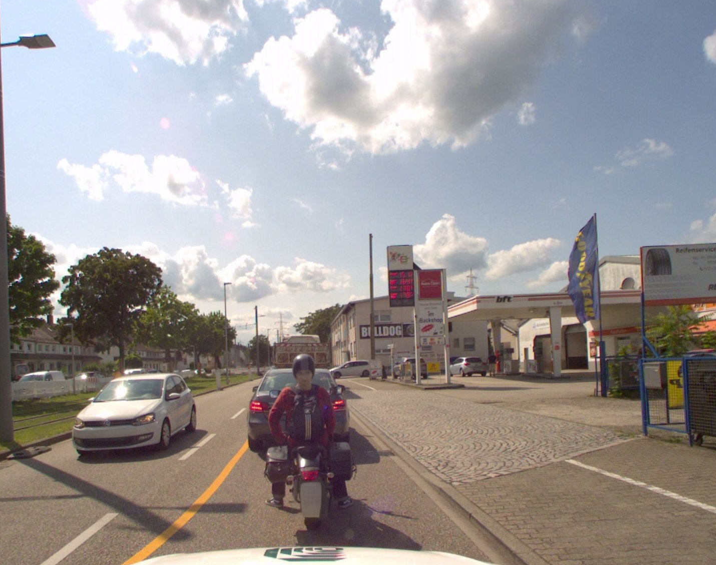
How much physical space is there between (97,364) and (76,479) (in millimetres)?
78791

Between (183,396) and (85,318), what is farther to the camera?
(85,318)

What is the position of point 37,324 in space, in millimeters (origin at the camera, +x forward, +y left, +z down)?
(25246, 18062, 2164)

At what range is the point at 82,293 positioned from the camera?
38.3m

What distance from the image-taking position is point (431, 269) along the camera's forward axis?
26.7 m

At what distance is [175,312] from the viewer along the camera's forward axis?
54.6m

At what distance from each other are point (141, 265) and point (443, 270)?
85.1ft

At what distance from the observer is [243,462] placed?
732cm

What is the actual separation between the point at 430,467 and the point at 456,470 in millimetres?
483

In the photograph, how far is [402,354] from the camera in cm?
5005

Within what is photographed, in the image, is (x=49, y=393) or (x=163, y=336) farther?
(x=163, y=336)

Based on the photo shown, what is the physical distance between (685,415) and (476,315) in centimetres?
2681

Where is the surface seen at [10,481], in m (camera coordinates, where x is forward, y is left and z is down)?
(6.21, 5.11, 2.83)

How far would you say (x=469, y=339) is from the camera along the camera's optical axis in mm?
61453

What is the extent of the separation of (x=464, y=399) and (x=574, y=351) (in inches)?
1225

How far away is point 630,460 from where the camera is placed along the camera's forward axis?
670 cm

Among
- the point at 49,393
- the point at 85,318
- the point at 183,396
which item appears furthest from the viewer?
the point at 85,318

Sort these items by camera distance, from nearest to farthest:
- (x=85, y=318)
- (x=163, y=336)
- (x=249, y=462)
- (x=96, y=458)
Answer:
(x=249, y=462)
(x=96, y=458)
(x=85, y=318)
(x=163, y=336)

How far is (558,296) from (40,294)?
29.4 metres

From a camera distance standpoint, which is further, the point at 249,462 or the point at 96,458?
the point at 96,458

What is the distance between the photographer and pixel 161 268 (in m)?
43.1

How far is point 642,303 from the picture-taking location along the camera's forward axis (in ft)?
29.5

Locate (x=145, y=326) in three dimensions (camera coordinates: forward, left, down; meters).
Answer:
(43.77, 20.21, 3.98)
